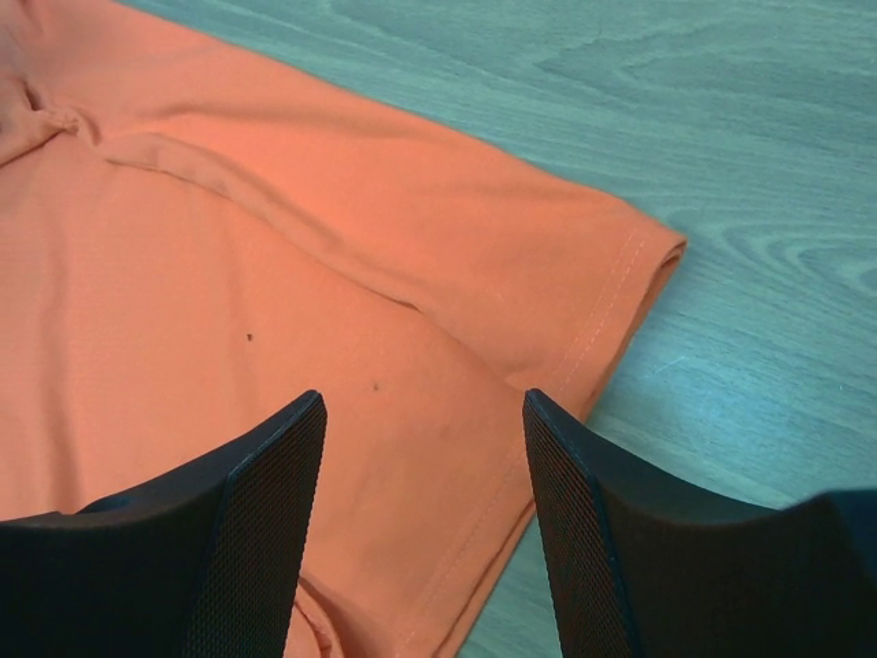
Measured left/right from the fingertips, the fabric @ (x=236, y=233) sits 11 cm left.
The fabric lies ahead of the gripper tips, along the gripper axis, by 15 cm.
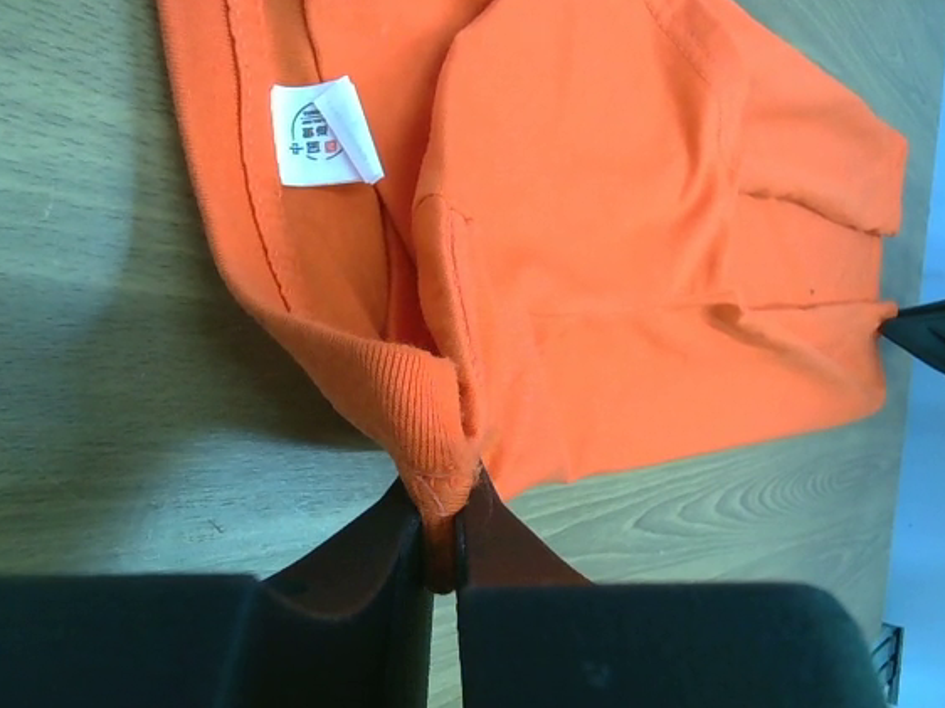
Measured left/right from the fingertips, the small white label sits 3 cm left.
The small white label lies ahead of the gripper tips, along the gripper axis, by 8 cm.
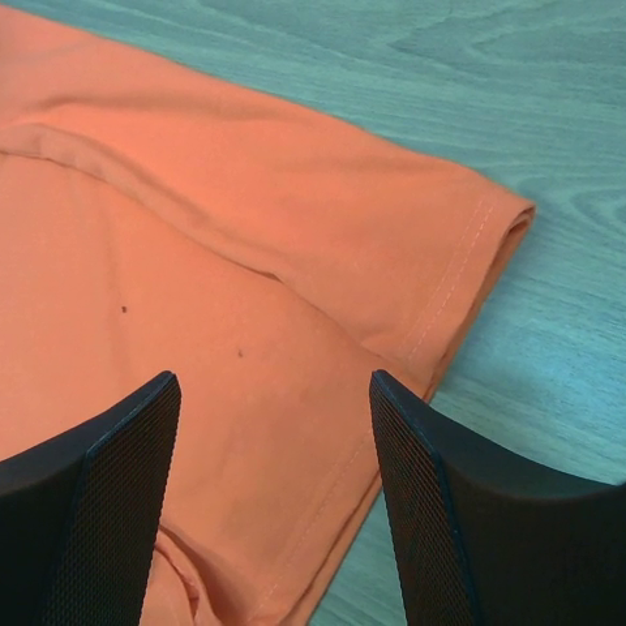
Measured left/right from the fingertips, the fabric @ (x=101, y=215) sits 11 cm left.
The fabric @ (x=101, y=215) lies ahead of the gripper tips, along the gripper axis, by 17 cm.
